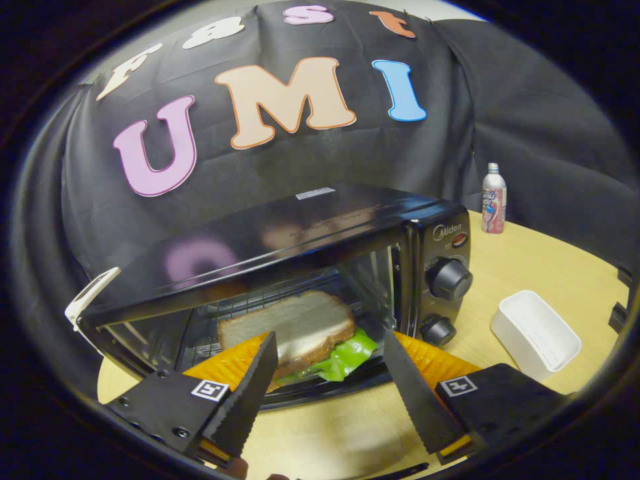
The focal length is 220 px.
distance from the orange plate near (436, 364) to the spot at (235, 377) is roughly ten centimetres
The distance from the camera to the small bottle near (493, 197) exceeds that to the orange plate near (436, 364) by thirty centimetres.
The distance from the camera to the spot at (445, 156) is sixty-eight centimetres.
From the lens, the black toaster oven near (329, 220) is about fifteen centimetres away.
